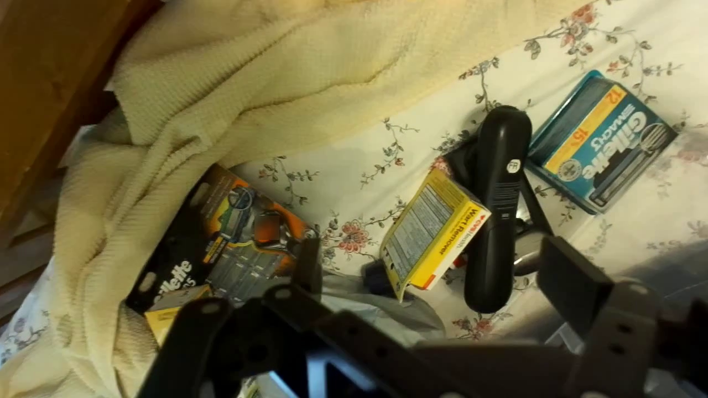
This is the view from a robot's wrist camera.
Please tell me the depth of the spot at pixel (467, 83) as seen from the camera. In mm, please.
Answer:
371 mm
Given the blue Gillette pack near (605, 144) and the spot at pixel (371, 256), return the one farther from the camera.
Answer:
The spot at pixel (371, 256)
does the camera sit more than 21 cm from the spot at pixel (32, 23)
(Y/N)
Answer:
Y
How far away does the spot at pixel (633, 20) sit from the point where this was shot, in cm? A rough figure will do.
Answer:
34 cm
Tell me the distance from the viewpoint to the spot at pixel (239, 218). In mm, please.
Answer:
411 mm
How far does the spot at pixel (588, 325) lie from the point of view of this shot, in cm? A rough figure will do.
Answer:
13 cm
